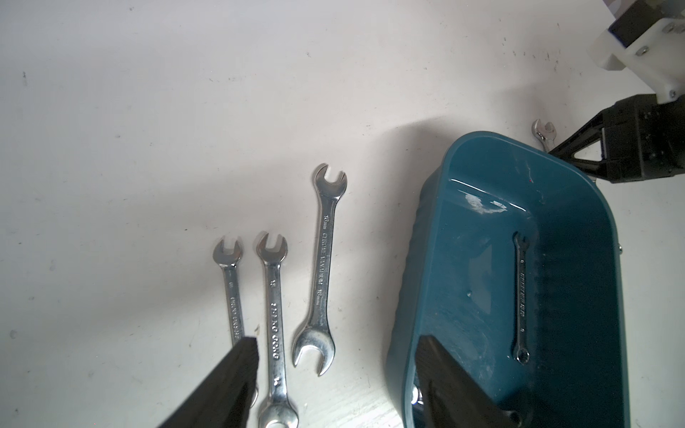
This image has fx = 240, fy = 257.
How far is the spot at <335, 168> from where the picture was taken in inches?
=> about 9.8 inches
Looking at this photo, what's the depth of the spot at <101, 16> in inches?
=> about 9.7 inches
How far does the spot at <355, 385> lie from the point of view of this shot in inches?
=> about 7.9 inches
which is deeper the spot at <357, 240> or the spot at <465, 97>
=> the spot at <465, 97>
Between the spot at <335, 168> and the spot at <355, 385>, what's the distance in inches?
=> about 7.3 inches
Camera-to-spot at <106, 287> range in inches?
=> about 7.4 inches
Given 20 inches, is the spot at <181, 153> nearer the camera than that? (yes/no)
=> yes
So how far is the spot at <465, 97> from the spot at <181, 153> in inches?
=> about 13.0 inches
